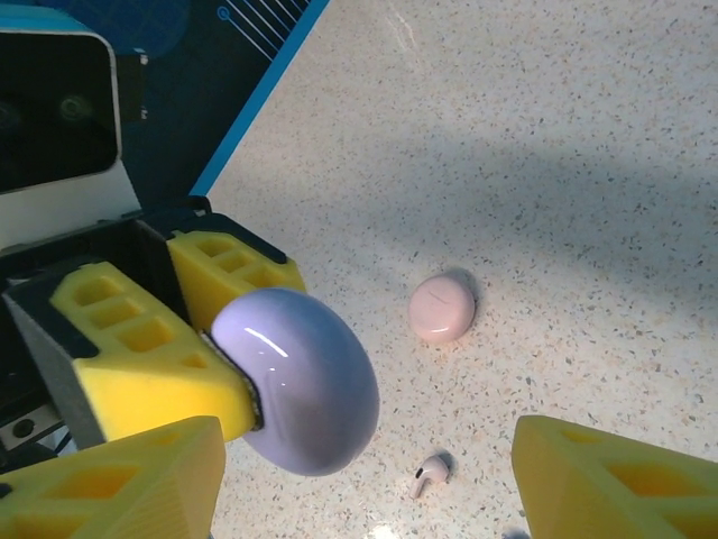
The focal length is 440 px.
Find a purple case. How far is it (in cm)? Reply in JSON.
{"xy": [303, 376], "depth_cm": 9.4}
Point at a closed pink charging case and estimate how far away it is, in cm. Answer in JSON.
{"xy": [443, 304], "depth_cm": 30.5}
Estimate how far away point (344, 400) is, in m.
0.097
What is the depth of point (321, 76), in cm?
57.2
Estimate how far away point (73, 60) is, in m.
0.127
